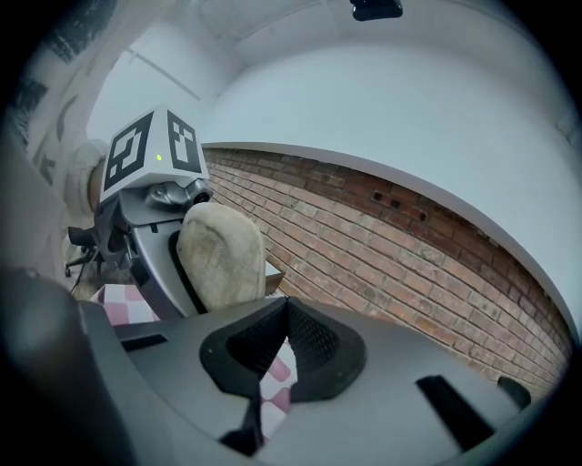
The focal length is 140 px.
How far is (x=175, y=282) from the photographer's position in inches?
3.64

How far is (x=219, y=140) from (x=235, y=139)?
0.26 metres

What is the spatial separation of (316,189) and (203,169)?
547 mm

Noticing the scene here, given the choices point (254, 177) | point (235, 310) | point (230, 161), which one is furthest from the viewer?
point (230, 161)

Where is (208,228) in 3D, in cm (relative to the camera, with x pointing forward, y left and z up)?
(9.9, 6.6, 0.2)

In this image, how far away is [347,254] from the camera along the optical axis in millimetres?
510

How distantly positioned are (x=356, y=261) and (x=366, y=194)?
0.28m

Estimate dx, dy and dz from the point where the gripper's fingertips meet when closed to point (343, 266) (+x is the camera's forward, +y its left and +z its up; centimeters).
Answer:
(40.3, -20.6, -8.3)

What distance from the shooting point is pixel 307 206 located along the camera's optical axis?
24.73 inches

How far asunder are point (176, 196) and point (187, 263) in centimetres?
6.8

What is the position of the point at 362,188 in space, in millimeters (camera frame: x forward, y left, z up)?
(527, -293, 178)

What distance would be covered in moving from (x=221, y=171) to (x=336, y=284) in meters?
1.21

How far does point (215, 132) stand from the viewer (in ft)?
3.31

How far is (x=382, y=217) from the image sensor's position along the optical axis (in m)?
0.47

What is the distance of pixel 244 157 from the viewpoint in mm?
942

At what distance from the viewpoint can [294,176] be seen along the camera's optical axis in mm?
695

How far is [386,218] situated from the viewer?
0.47m

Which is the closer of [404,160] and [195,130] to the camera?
[195,130]

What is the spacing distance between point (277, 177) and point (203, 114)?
195.5 centimetres

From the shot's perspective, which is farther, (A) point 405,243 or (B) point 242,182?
(B) point 242,182

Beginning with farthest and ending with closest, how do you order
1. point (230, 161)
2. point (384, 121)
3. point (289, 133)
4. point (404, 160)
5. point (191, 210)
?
point (230, 161), point (289, 133), point (384, 121), point (404, 160), point (191, 210)

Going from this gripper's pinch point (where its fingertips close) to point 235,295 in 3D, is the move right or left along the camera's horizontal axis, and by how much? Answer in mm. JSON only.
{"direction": "left", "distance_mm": 39}

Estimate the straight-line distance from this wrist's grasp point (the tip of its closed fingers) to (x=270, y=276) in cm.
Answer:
33.9

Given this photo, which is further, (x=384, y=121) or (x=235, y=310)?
(x=384, y=121)

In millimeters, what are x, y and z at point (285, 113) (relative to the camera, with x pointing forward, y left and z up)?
(622, 35, 650)

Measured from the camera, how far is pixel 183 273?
102mm

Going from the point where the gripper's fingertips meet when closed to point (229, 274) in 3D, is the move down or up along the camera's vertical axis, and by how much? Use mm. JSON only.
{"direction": "up", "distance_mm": 19}
